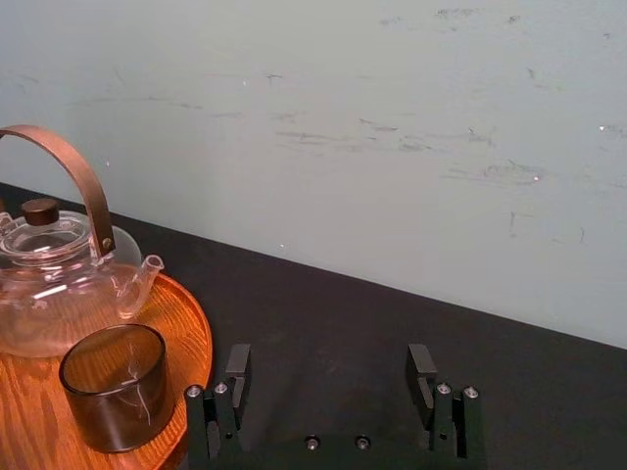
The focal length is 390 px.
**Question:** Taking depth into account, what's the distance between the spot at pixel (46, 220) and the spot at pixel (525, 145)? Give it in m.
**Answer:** 0.422 m.

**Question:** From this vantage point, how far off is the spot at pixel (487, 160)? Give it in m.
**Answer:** 0.364 m.

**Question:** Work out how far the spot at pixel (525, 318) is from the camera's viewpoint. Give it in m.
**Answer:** 0.416 m.

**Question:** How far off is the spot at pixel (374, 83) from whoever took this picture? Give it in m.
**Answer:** 0.374 m.

